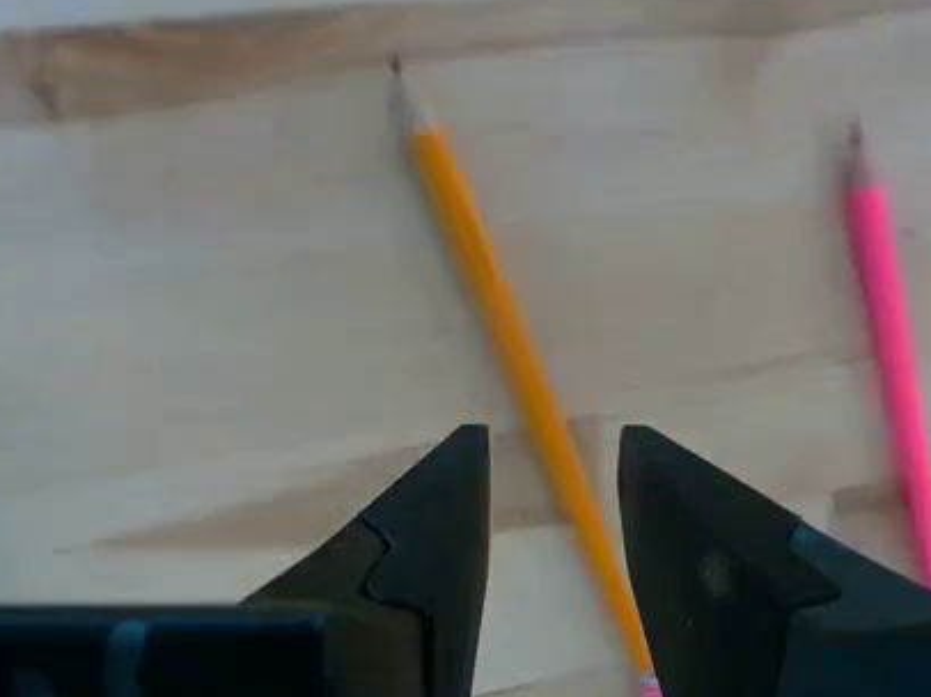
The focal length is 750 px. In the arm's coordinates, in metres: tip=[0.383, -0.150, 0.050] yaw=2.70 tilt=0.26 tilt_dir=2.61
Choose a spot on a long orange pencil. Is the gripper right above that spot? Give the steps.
Long orange pencil: pixel (450, 189)
Where the gripper would land: (475, 323)
Gap right in the image ≈ -0.004 m
Gap up in the image ≈ 0.030 m
Image right, in the arm's axes = (cos(yaw), sin(yaw)) = (cos(2.70), sin(2.70)) = (-0.904, 0.427)
Image up, in the arm's axes = (-sin(yaw), cos(yaw)) = (-0.427, -0.904)
Move = gap right × image right + gap up × image up = -0.004 × (-0.904, 0.427) + 0.030 × (-0.427, -0.904) = (-0.009, -0.029) m
New position = tip + move = (0.383, -0.150) + (-0.009, -0.029) = (0.374, -0.179) m
Distance to move = √((-0.009)² + (-0.029)²) = 0.030 m
Lined up (within 0.02 m)? 0.030 ≥ 0.02, so no
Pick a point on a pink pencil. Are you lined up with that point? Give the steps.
Pink pencil: pixel (867, 209)
Where the gripper would land: (475, 323)
Gap right in the image ≈ 0.095 m
Gap up in the image ≈ 0.021 m
Image right, in the arm's axes = (cos(yaw), sin(yaw)) = (cos(2.70), sin(2.70)) = (-0.904, 0.427)
Image up, in the arm's axes = (-sin(yaw), cos(yaw)) = (-0.427, -0.904)
Move = gap right × image right + gap up × image up = 0.095 × (-0.904, 0.427) + 0.021 × (-0.427, -0.904) = (-0.095, 0.022) m
New position = tip + move = (0.383, -0.150) + (-0.095, 0.022) = (0.288, -0.128) m
Distance to move = √((-0.095)² + 0.022²) = 0.098 m
Lined up (within 0.02 m)? 0.098 ≥ 0.02, so no
